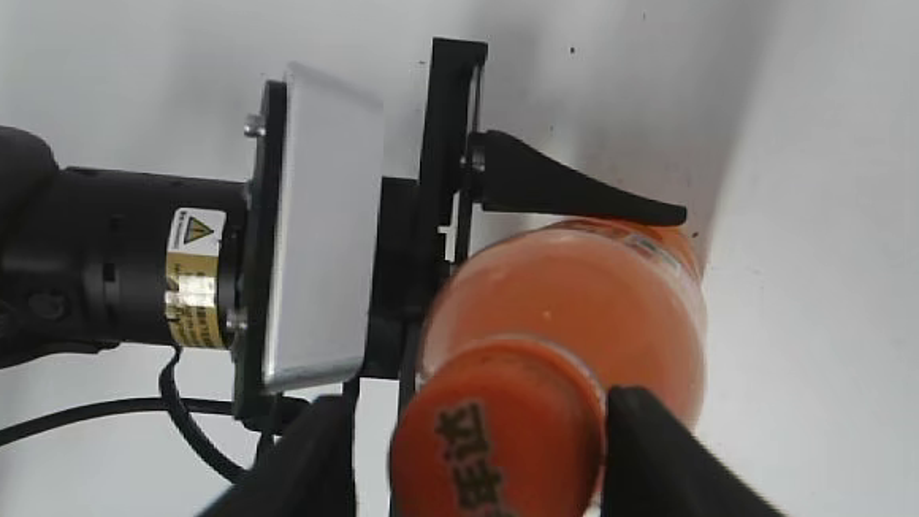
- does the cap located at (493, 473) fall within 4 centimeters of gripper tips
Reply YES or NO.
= YES
